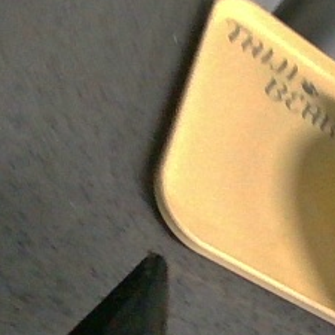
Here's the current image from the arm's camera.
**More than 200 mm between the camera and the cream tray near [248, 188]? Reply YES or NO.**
YES

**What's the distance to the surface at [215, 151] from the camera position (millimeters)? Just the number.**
368

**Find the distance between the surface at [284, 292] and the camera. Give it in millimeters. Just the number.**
315

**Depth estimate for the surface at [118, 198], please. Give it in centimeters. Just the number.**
31.0

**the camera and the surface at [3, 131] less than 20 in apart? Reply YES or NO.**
YES

